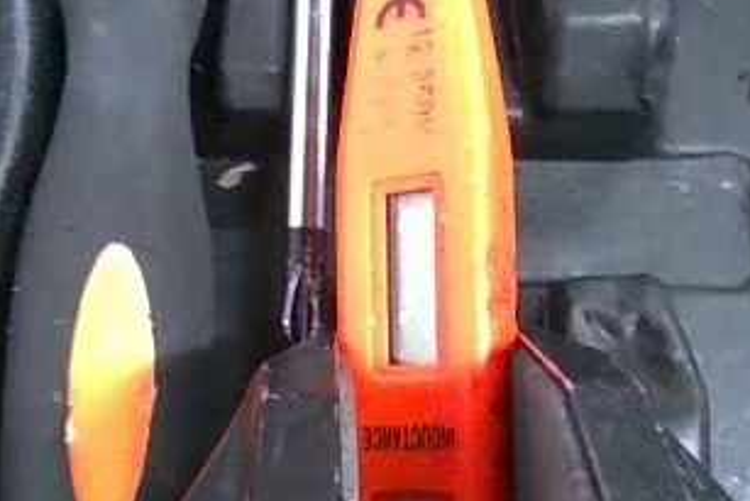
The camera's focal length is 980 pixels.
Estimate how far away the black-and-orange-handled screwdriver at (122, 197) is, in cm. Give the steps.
True size ≈ 1.9 cm
Opposite edges: (35, 190), (201, 204)
Size in pixels = √((201 - 35)² + (204 - 190)²) = 167 px
Depth = focal length · true size / size in pixels = 980 · 1.9 / 167 = 11.1 cm
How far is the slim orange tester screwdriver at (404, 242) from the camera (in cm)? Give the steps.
True size ≈ 1.8 cm
Opposite edges: (338, 244), (514, 240)
Size in pixels = √((514 - 338)² + (244 - 240)²) = 176 px
Depth = focal length · true size / size in pixels = 980 · 1.8 / 176 = 10.0 cm
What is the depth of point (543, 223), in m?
0.129
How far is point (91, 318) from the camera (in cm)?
10.5
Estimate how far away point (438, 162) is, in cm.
9.5
